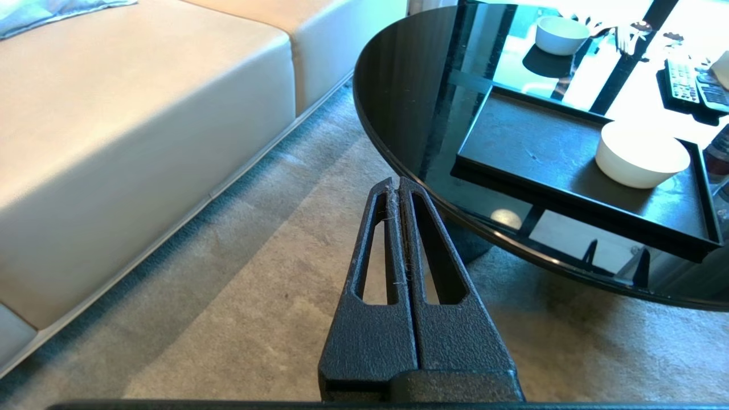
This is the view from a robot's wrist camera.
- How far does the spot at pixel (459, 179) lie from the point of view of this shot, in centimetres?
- 55.3 centimetres
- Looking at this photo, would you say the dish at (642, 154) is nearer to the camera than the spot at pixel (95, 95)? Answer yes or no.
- yes
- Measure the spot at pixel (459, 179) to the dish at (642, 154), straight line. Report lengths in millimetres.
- 265 millimetres
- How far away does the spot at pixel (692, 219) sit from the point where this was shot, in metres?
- 0.512 metres
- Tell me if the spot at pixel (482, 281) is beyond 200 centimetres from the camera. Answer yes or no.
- no
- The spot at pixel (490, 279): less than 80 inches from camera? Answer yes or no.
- yes
